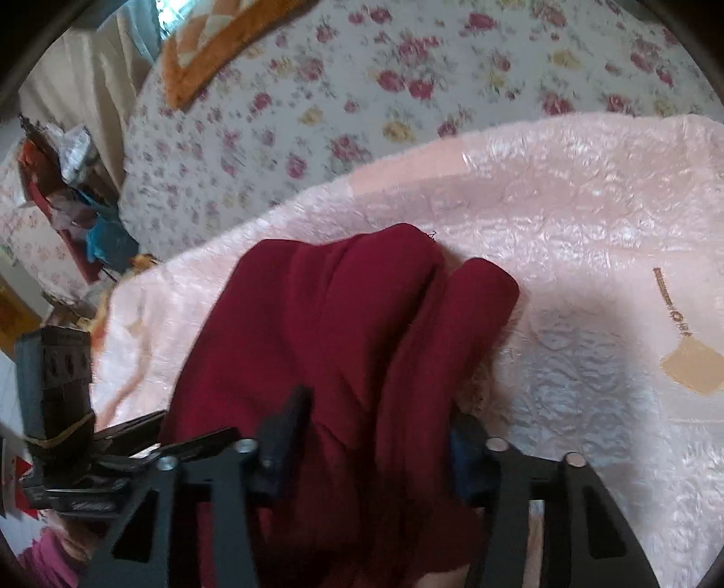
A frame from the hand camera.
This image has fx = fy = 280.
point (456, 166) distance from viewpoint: 162 mm.
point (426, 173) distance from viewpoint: 175 mm.
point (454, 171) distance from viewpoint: 164 mm.
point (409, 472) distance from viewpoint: 101 mm.
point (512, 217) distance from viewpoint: 171 mm.
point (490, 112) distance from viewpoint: 157 mm.
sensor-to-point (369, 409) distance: 121 mm.
